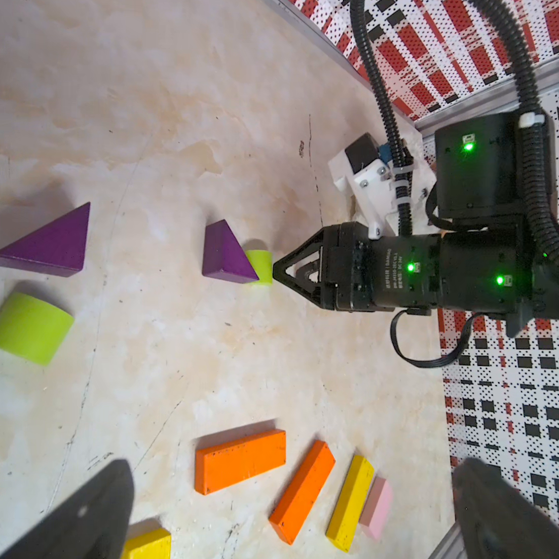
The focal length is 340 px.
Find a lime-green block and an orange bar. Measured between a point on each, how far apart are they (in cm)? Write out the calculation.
Lime-green block: at (29, 327), depth ~ 19.4 cm
Orange bar: at (228, 462), depth ~ 28.1 cm
Difference in the image plane ~ 15.0 cm
Depth difference = 28.1 - 19.4 = 8.7 cm
Straight-line distance = sqrt(difference in the image plane**2 + depth difference**2) = sqrt(15.0**2 + 8.7**2) = 17.3 cm
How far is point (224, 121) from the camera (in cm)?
33.1
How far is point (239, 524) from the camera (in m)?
0.300
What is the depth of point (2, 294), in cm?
19.8
